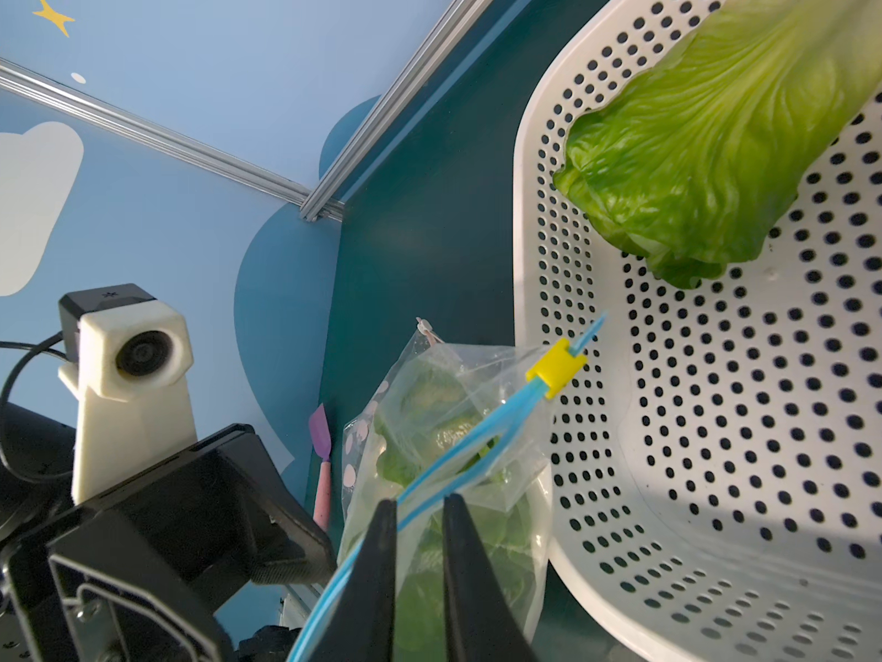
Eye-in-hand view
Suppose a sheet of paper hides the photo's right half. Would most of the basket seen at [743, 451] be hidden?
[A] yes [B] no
A
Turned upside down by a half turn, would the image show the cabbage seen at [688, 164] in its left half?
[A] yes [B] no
A
